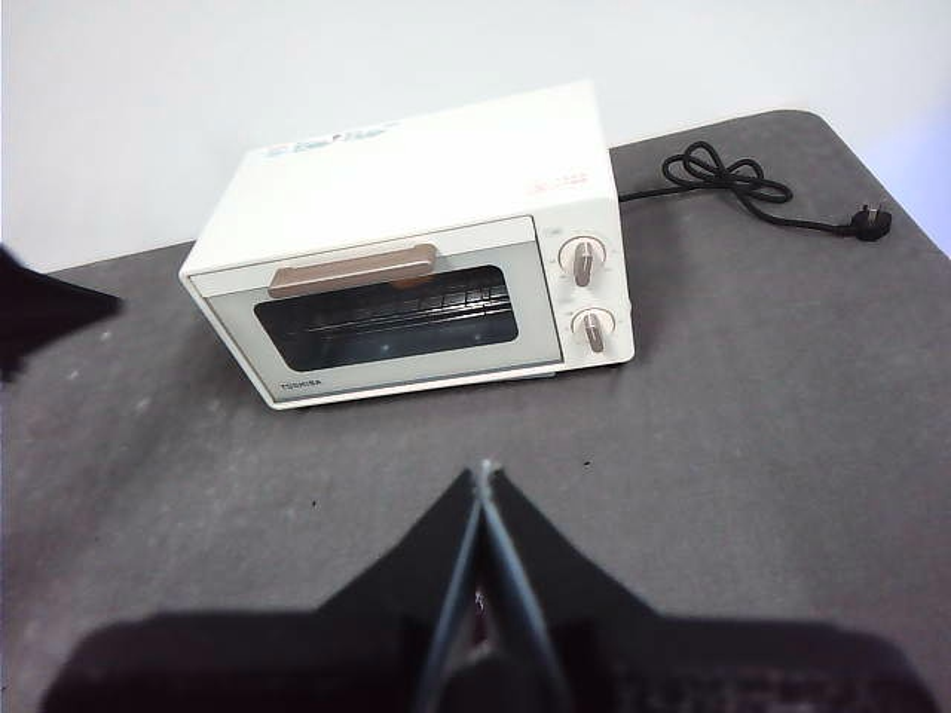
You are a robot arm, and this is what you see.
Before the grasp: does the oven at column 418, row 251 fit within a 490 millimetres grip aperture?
Yes

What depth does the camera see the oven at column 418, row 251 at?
Around 0.515 metres.

